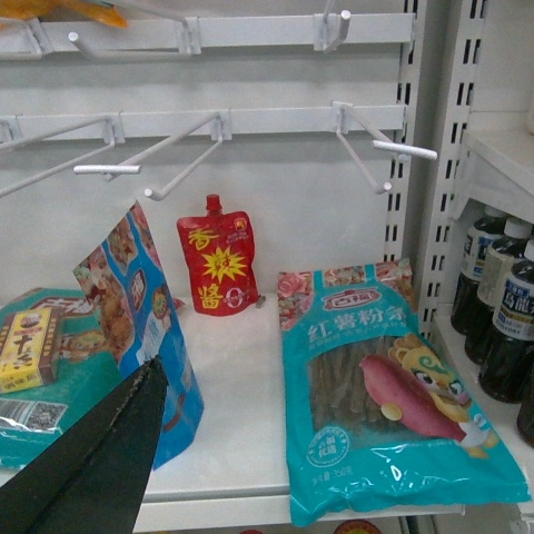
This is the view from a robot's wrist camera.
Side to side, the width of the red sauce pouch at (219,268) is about 96 mm.
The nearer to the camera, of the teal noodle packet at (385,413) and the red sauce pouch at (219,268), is the teal noodle packet.
